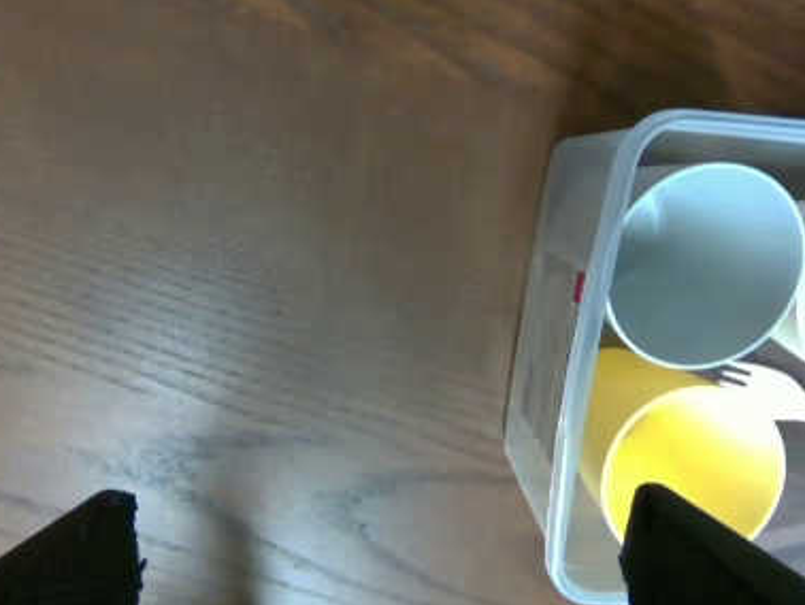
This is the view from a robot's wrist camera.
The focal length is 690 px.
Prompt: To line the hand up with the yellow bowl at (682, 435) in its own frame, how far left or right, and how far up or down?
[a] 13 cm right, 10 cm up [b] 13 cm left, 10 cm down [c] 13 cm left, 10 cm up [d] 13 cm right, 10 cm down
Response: [d] 13 cm right, 10 cm down

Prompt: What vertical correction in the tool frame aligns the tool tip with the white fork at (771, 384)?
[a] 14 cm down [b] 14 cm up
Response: [a] 14 cm down

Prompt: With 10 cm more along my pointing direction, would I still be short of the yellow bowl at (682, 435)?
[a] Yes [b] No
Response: [a] Yes

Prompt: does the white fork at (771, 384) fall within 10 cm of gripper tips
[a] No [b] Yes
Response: [a] No

